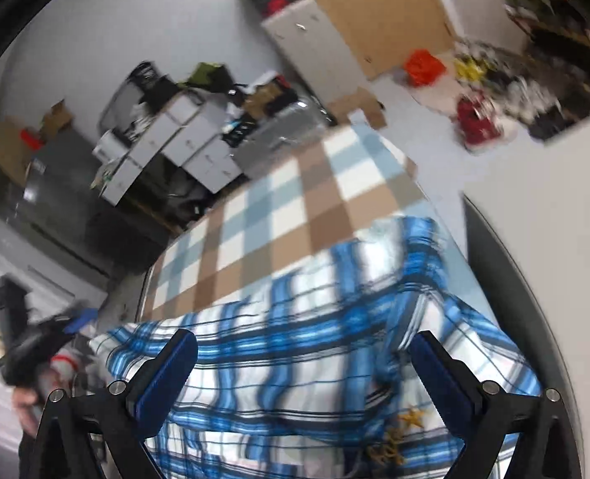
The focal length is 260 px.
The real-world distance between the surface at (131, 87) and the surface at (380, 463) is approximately 2128 millimeters.
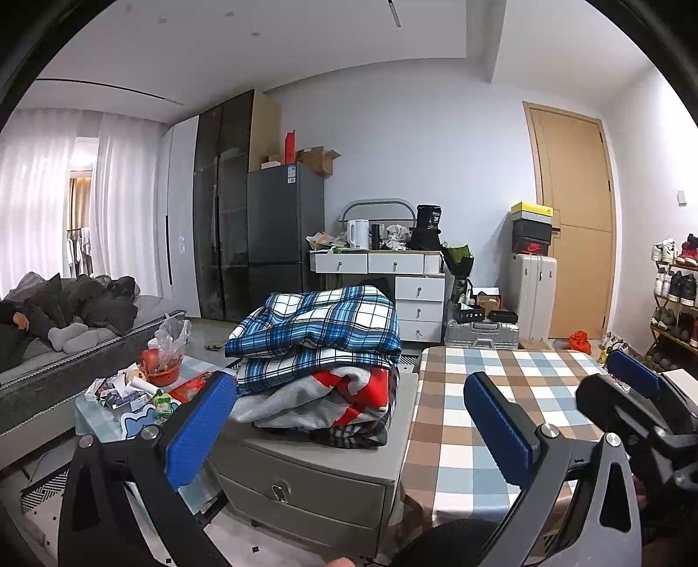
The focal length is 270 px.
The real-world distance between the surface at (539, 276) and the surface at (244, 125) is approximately 2657 millimeters.
